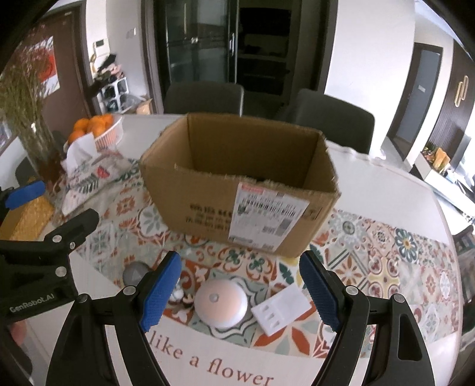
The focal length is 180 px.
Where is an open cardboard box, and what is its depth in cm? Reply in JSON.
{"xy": [237, 190], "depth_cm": 18.8}
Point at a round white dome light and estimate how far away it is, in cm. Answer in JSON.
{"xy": [221, 301], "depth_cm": 21.0}
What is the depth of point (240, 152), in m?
0.32
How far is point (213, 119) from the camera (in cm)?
28.3
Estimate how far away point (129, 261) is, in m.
0.27
